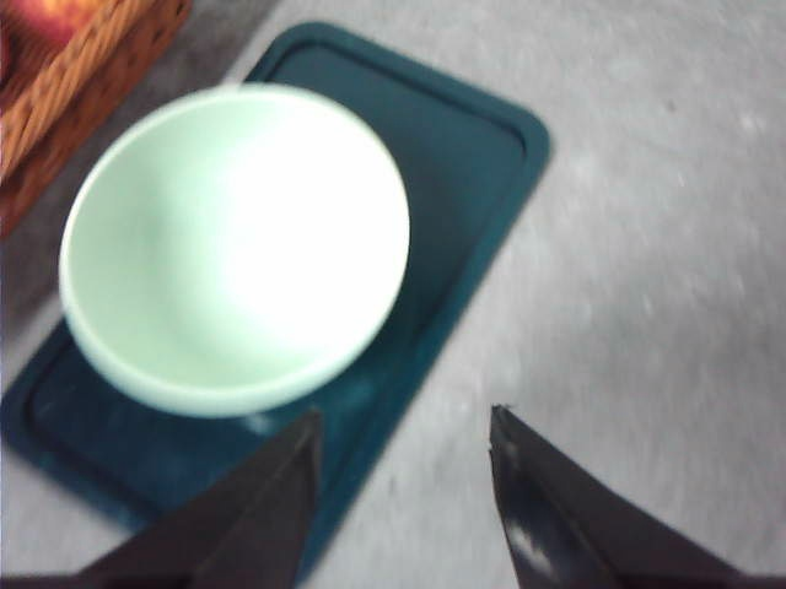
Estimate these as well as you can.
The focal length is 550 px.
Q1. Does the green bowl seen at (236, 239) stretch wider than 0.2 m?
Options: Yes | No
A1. No

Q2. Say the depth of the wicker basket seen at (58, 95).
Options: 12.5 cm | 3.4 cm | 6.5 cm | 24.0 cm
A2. 24.0 cm

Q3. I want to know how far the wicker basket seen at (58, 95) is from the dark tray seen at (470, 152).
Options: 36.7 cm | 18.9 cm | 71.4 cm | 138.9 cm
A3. 18.9 cm

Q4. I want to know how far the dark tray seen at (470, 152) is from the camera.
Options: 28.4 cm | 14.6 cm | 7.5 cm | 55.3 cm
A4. 28.4 cm

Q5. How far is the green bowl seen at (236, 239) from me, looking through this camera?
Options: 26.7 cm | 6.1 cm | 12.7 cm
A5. 26.7 cm

